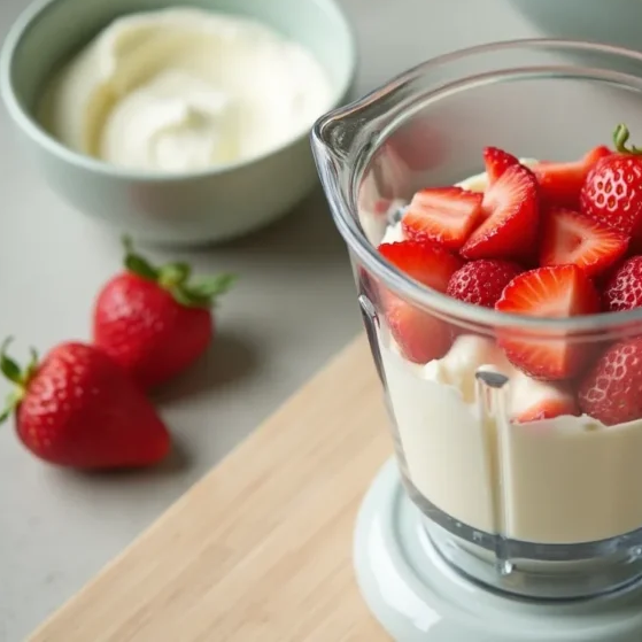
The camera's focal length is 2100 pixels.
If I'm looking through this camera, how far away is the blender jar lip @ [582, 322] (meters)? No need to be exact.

roughly 0.46 m

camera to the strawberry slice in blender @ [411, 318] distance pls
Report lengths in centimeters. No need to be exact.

roughly 48 cm

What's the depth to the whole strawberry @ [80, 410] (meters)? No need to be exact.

roughly 0.59 m

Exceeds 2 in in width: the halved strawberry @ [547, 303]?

no

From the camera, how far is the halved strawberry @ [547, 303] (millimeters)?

roughly 476 mm

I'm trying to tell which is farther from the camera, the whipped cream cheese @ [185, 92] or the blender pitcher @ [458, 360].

the whipped cream cheese

